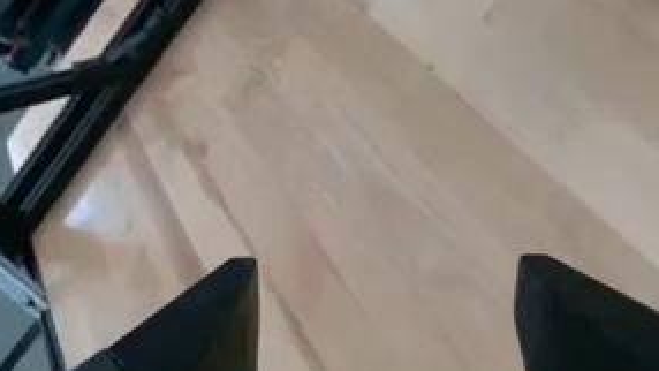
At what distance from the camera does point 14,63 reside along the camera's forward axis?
285.2 centimetres

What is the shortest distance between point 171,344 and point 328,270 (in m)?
0.44

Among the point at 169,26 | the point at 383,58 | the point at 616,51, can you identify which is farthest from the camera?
the point at 169,26

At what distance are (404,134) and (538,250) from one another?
132 millimetres

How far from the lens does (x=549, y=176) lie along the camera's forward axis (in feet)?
1.41

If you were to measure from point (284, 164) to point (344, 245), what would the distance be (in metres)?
0.10

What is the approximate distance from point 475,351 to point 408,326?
0.05m

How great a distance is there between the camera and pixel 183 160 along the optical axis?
67.1 cm

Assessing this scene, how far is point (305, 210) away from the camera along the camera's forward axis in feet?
1.80

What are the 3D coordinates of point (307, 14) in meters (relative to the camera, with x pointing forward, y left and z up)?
(0.622, 0.019, 0.144)

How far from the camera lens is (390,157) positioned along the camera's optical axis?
20.09 inches

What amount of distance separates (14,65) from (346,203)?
2684 mm

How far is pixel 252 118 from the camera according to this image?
2.049 feet

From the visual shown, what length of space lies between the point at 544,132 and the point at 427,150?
81 mm

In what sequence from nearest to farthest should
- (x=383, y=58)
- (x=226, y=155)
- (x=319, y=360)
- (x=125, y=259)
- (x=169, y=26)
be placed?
(x=319, y=360) < (x=383, y=58) < (x=226, y=155) < (x=125, y=259) < (x=169, y=26)

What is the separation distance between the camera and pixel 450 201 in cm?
46.7

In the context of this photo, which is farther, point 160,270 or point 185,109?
point 185,109

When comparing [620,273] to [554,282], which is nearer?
[554,282]

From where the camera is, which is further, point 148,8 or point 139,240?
point 148,8

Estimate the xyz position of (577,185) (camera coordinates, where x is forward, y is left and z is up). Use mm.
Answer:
(416, -137, 0)

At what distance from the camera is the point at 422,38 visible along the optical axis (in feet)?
1.73

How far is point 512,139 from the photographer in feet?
1.48

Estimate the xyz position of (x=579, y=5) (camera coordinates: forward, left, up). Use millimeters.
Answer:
(452, -152, 110)
